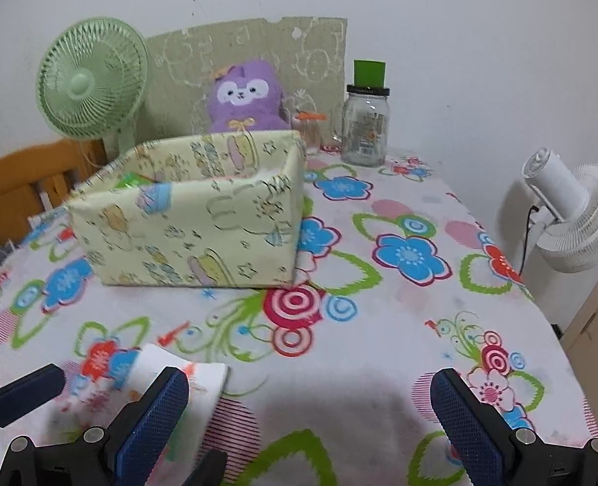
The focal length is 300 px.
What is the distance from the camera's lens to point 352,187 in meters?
0.428

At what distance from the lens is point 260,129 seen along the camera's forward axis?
1.617 feet

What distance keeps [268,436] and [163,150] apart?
0.324 metres

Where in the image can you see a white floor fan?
(572,214)

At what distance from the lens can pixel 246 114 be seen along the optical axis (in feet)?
1.593

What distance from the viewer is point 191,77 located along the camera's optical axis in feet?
1.800

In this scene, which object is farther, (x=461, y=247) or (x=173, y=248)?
(x=461, y=247)

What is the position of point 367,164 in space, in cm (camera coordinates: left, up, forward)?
(-11.8, 13.9, 50.7)

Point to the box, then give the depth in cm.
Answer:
(193, 224), 21.4 cm

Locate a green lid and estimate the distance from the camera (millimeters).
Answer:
(369,74), 433 millimeters

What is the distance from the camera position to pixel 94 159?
590 mm

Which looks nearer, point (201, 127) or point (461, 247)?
point (461, 247)

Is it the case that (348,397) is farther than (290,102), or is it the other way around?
(290,102)

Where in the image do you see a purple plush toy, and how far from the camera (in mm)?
[245, 96], 488 mm

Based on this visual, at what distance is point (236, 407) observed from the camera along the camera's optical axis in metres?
0.164

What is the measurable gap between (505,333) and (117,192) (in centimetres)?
33.0

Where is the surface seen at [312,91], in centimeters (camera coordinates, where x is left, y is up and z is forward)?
(-2.6, 31.4, 57.1)

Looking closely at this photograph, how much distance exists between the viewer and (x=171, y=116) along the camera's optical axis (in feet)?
1.949

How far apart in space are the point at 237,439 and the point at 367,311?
0.450ft

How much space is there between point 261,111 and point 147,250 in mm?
358

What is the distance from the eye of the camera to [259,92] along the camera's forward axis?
49.4cm
